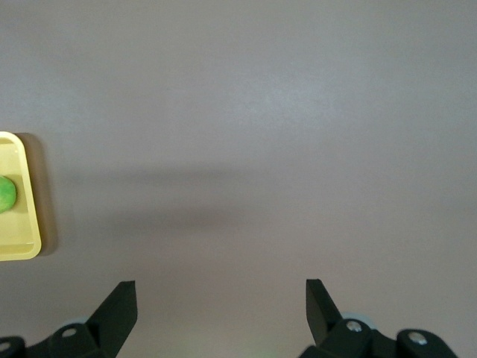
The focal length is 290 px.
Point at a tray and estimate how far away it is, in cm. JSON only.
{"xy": [24, 224], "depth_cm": 61.3}
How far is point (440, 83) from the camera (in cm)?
55.8
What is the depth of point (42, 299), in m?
0.647
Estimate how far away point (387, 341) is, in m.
0.103
